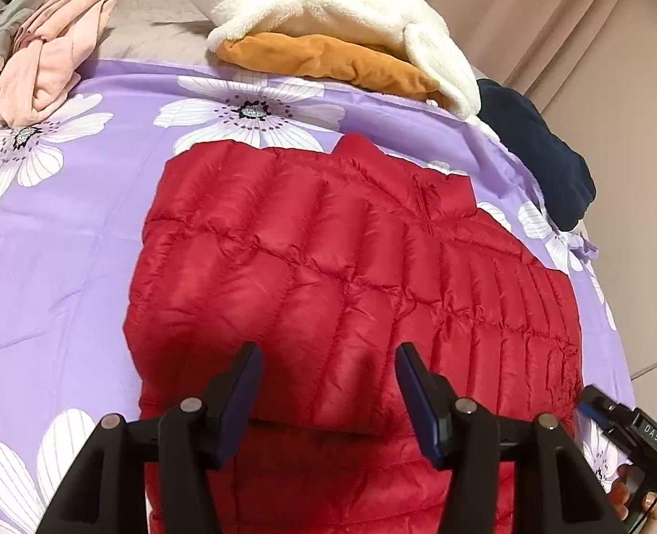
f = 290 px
Q1. From where this photo was taken, how far away is the navy garment? Round it.
A1. About 16 inches

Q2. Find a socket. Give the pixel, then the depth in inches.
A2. No socket in this image

Q3. Give an estimate of the distance between the point at <389, 175> and the point at <451, 352>. Round it.
A3. About 8 inches

Q4. What's the depth of the point at <374, 255> in this frame? Round it.
A4. About 7 inches

Q5. Give the pixel coordinates of an orange garment.
A5. <332, 60>

